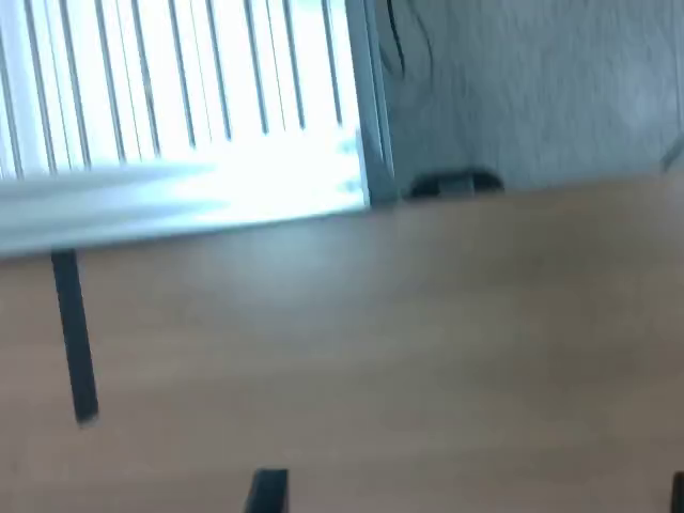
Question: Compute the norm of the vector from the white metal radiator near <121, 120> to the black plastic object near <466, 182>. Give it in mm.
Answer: 478 mm

